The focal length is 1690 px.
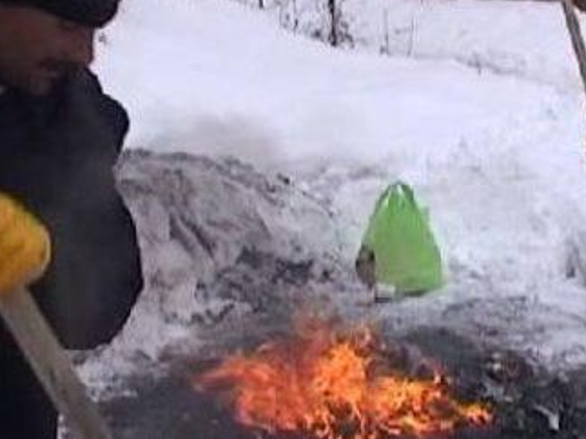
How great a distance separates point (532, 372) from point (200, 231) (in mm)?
1734

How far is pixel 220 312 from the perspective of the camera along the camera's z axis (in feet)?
22.0

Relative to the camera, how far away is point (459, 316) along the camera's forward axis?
21.6ft

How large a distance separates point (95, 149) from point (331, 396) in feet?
9.90

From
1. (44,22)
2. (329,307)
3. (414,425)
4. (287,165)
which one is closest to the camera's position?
(44,22)

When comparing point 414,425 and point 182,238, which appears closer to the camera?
point 414,425

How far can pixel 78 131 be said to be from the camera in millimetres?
2713

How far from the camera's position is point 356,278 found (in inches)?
278

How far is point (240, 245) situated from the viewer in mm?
7118

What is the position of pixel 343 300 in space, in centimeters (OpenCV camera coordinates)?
(21, 33, 684)

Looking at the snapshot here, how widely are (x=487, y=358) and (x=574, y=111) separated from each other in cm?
310

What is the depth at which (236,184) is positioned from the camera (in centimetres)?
747

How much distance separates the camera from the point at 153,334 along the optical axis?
645 cm

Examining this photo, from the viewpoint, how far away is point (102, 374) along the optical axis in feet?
20.1

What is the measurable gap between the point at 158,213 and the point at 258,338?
850 mm

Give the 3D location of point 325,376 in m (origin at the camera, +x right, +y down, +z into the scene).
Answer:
(0.11, 0.54, 5.81)

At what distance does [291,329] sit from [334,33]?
20.2ft

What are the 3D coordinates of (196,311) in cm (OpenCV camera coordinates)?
(-38, 36, 669)

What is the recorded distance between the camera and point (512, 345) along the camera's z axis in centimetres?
622

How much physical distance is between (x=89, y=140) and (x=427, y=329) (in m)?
3.82

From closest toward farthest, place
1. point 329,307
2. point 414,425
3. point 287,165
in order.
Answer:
point 414,425, point 329,307, point 287,165

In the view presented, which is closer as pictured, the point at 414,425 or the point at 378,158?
the point at 414,425

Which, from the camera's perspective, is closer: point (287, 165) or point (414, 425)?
point (414, 425)
